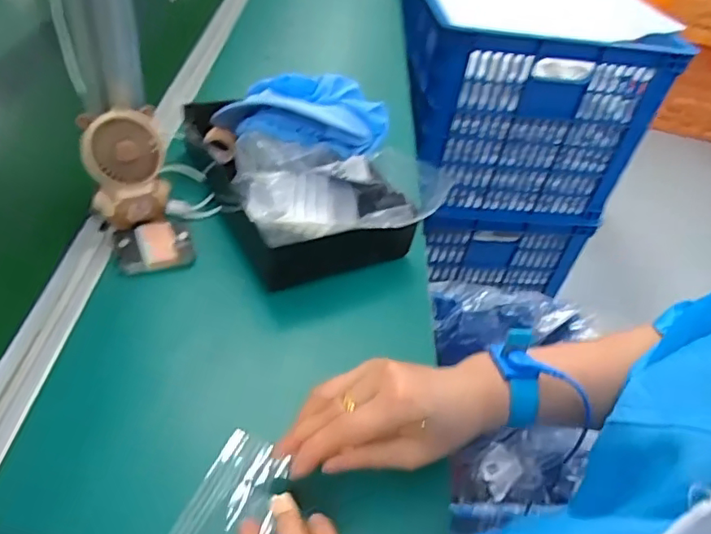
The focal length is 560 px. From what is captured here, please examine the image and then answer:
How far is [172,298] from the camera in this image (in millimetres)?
519

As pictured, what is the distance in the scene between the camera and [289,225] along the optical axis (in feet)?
1.769

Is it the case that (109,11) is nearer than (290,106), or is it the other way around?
(109,11)

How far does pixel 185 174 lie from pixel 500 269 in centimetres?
89.6

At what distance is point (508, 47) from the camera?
0.943 meters

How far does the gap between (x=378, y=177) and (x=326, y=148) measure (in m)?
0.066

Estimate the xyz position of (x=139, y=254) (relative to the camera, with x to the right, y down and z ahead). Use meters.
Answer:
(-0.195, -0.011, 0.507)

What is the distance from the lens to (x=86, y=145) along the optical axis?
1.629 ft

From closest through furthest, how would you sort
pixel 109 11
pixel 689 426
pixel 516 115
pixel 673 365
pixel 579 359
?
pixel 689 426, pixel 673 365, pixel 579 359, pixel 109 11, pixel 516 115

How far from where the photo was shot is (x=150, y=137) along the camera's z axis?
0.506m

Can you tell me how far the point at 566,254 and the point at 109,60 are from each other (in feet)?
3.511

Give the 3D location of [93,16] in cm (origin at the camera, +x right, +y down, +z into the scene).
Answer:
(-21.8, -20.9, 46.9)

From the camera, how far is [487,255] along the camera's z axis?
1294mm

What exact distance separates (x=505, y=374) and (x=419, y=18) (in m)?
0.888

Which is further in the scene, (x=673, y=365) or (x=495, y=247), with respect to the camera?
(x=495, y=247)

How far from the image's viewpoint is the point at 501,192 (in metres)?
1.186

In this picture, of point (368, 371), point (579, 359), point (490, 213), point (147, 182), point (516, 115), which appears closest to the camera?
point (368, 371)

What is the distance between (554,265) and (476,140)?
0.393 m

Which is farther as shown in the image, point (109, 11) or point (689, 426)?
point (109, 11)

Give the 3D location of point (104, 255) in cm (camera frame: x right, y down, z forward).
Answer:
(-23.2, -1.1, 51.9)

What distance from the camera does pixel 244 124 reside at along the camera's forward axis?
56.2 cm

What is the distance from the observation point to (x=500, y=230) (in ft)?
4.097

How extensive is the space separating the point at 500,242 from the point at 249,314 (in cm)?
85.8
